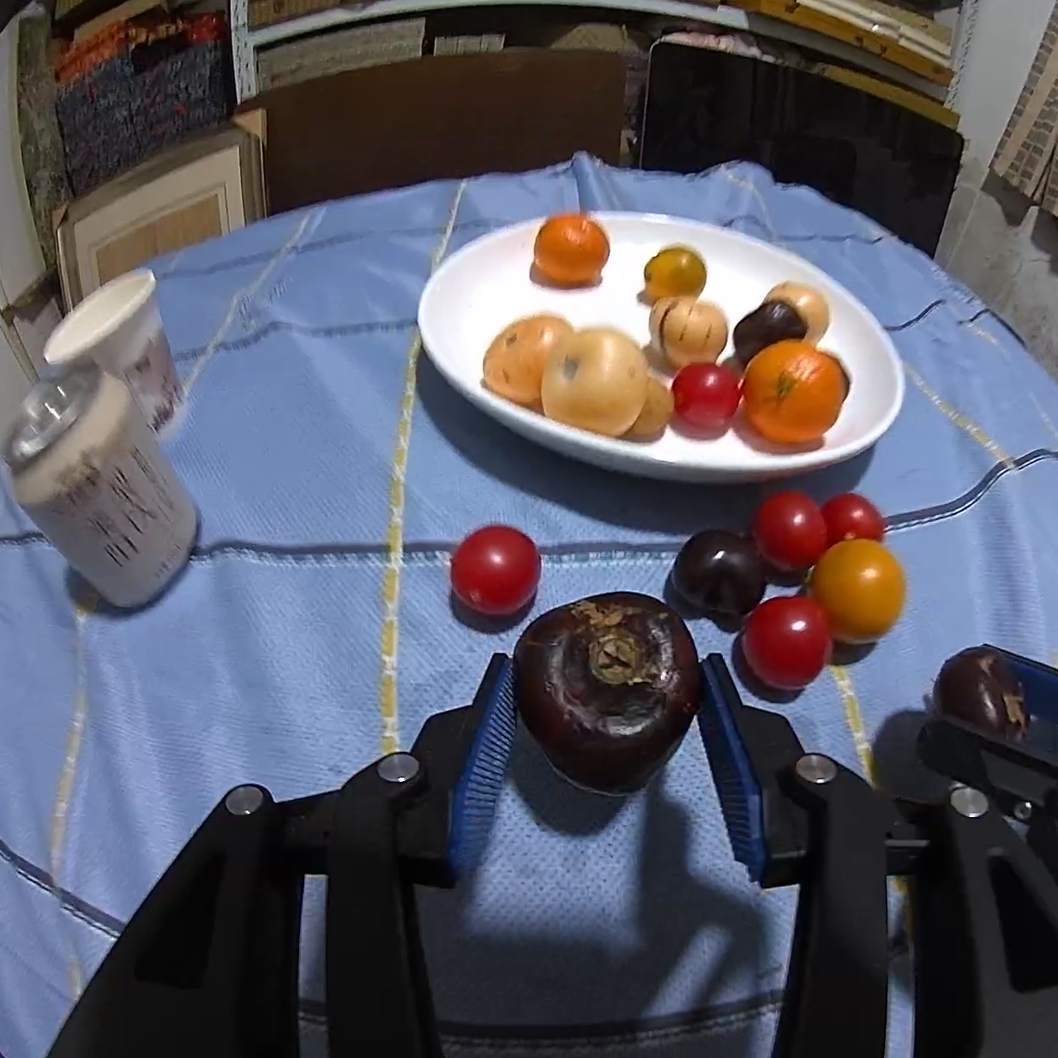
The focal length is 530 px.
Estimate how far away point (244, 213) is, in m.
0.791
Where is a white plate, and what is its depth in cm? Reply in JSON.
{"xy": [482, 289], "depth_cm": 27.6}
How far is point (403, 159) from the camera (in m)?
0.894
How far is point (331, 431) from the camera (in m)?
0.220
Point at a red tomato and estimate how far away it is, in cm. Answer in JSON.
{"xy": [495, 564], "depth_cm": 16.0}
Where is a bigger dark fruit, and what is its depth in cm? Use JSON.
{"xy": [610, 664], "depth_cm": 10.9}
